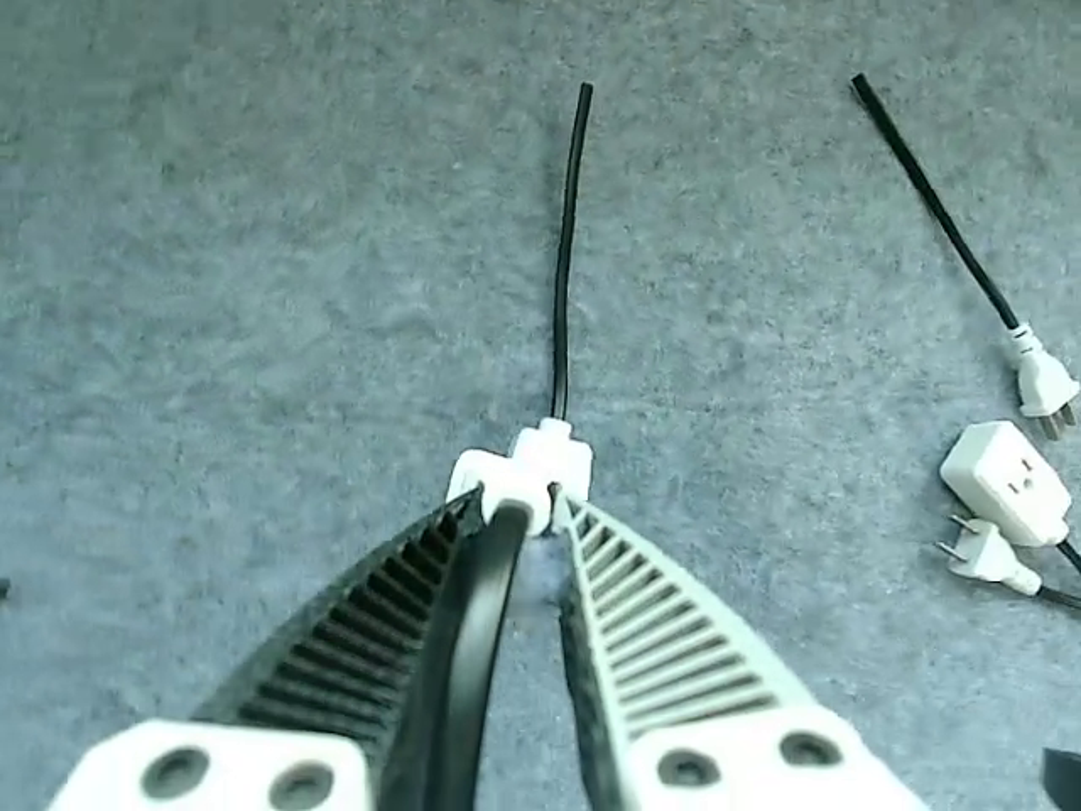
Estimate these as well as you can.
Operator: Mirror this picture across its horizontal midline: is the white plug @ (992, 468) now right or left of centre?
Robot: right
Operator: If this image were displayed normally, would the white plug @ (992, 468) show up on the left or right half?
Robot: right
